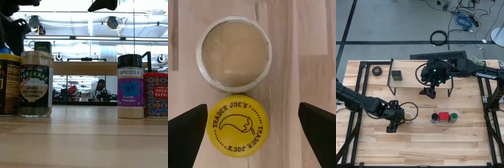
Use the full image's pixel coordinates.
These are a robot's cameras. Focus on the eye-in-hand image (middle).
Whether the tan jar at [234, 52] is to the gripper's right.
No
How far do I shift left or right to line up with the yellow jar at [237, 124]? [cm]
Left: 1.2 centimeters
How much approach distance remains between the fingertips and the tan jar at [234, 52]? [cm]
2.0 centimeters
